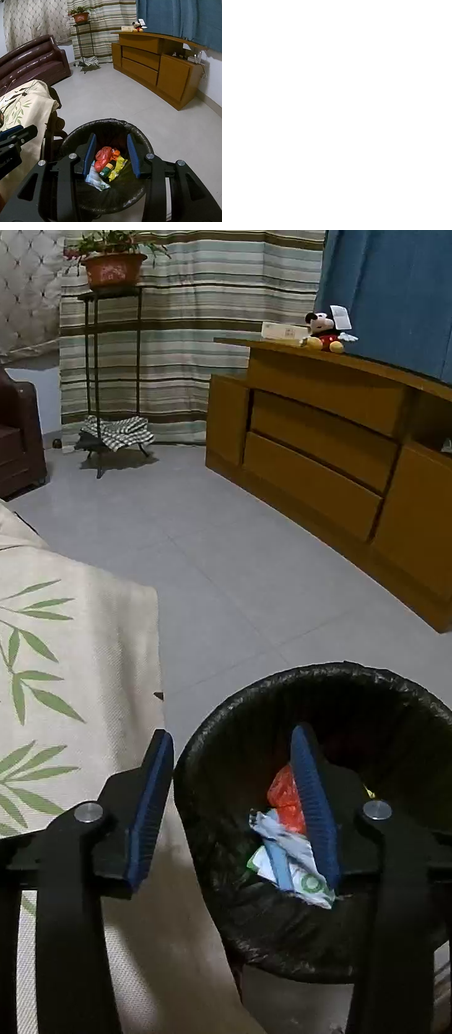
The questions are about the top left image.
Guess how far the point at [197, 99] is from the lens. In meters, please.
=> It's roughly 1.052 meters from the lens.
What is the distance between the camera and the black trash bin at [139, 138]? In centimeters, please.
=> It's 24.4 centimeters away.
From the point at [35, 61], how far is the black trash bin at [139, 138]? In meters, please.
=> Just about 2.296 meters.
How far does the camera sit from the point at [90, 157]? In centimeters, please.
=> Approximately 8.6 centimeters.
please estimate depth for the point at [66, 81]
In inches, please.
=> Approximately 67.3 inches.
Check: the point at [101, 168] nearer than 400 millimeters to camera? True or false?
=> True.
